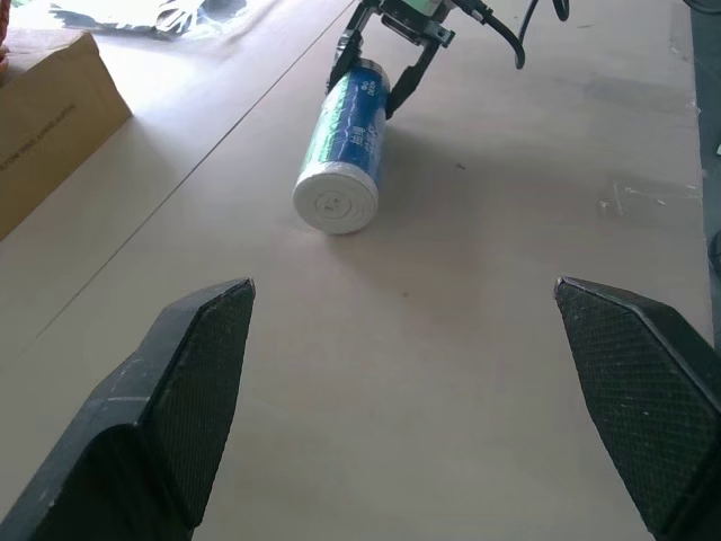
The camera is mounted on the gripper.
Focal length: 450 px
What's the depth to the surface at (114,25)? 49.6 cm.
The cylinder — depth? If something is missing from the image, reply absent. 27.7 cm.
